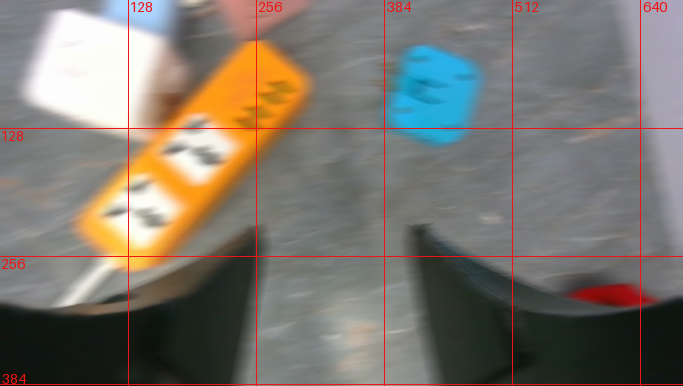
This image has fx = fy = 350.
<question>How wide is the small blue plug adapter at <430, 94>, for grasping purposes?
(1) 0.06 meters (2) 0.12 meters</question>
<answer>1</answer>
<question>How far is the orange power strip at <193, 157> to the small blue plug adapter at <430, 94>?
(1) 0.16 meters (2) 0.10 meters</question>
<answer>1</answer>
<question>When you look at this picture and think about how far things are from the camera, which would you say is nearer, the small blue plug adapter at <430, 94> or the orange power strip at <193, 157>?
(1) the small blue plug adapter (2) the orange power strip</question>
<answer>2</answer>
